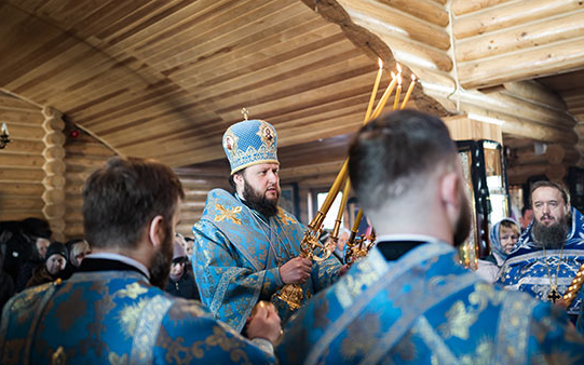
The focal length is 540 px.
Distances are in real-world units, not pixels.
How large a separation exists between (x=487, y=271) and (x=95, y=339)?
4947 millimetres

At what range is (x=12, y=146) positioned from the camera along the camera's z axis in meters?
10.2

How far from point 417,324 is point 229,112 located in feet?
23.8

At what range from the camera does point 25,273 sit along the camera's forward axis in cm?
677

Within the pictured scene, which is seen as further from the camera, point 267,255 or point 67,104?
point 67,104

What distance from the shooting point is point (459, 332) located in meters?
1.12

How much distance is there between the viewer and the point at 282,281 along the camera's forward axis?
2756 millimetres

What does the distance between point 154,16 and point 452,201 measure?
628cm

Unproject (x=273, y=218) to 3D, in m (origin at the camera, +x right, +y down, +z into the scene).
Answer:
(-0.12, 0.22, 3.36)

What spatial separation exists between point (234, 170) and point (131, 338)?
201 centimetres

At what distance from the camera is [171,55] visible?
24.6ft

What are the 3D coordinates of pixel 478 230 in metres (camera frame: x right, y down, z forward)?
(2.14, 0.55, 6.26)

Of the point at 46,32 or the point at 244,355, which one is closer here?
the point at 244,355

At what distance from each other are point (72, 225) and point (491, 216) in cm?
822

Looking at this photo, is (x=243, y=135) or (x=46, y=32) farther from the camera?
(x=46, y=32)

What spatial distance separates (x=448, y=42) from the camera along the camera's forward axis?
6.43m

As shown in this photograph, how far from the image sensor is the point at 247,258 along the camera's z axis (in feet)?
10.1

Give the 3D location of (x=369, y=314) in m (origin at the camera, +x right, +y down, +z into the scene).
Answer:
(0.17, 0.29, 1.20)

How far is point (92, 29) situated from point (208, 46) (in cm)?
179

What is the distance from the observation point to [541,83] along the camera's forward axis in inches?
332

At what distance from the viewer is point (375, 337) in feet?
3.85

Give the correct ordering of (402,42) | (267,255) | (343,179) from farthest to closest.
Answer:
1. (402,42)
2. (267,255)
3. (343,179)

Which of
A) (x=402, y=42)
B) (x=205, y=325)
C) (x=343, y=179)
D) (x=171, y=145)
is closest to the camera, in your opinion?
(x=205, y=325)
